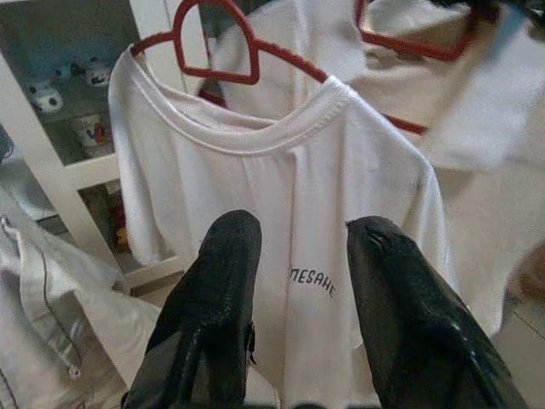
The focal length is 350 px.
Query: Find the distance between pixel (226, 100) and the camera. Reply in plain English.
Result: I'd estimate 32 cm.
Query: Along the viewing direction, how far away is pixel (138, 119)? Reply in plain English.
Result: About 32 cm.
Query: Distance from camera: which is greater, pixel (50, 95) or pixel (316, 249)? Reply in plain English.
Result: Looks like pixel (50, 95).
